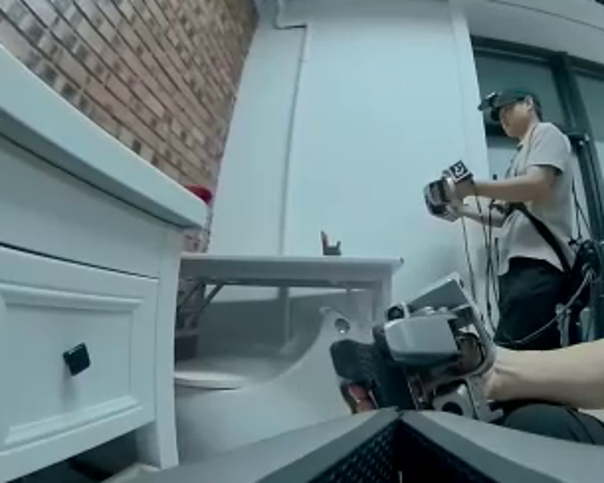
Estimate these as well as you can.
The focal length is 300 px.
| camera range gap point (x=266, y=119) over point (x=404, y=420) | 4.9ft |
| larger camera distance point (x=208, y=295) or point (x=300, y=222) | Point (x=300, y=222) |
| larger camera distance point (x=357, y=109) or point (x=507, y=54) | Point (x=507, y=54) |
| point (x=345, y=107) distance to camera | 4.9ft |
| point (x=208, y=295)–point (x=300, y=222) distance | 1.6ft |
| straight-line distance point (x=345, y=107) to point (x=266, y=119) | 1.4ft |
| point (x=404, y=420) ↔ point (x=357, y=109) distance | 5.2ft |
